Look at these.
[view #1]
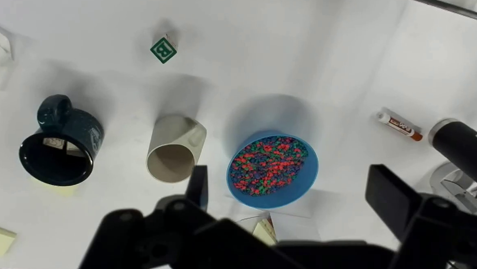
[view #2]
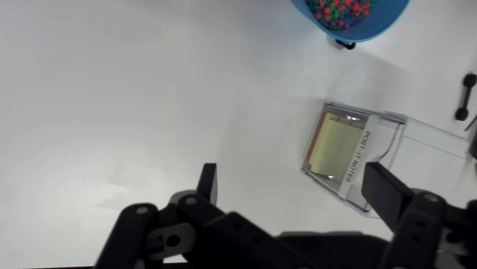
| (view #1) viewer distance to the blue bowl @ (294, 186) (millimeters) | 609 |
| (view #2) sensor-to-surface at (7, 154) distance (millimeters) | 276 |
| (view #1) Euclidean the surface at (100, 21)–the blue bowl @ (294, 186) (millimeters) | 454 |
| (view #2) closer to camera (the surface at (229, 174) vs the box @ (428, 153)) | box @ (428, 153) |
